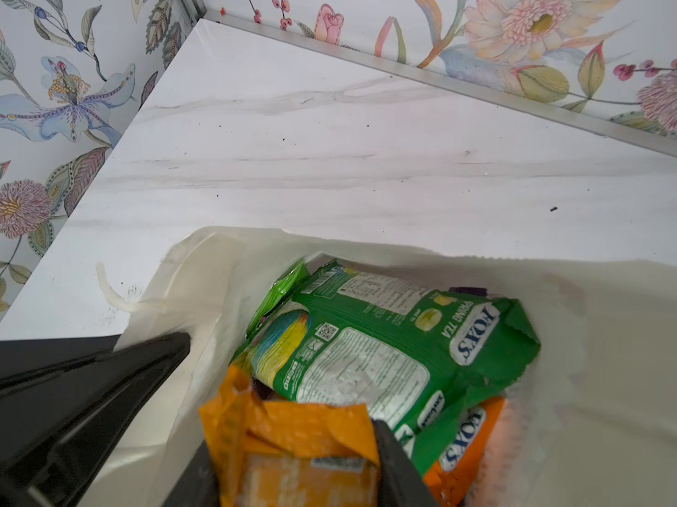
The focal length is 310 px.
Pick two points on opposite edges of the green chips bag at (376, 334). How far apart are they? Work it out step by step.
Physical size ≈ 15.6 cm
Edge pixels: (293, 287), (488, 398)
Apparent size = √((488 − 293)² + (398 − 287)²) = 224 px
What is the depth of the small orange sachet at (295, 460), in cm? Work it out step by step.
Physical size ≈ 4.0 cm
Edge pixels: (212, 460), (379, 460)
Apparent size = 379 − 212 = 167 px
Distance = focal length × physical size ÷ apparent size = 310 × 4.0 ÷ 167 = 7.4 cm
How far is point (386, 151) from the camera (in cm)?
42.7
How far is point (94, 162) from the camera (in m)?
0.565
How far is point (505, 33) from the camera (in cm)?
38.4
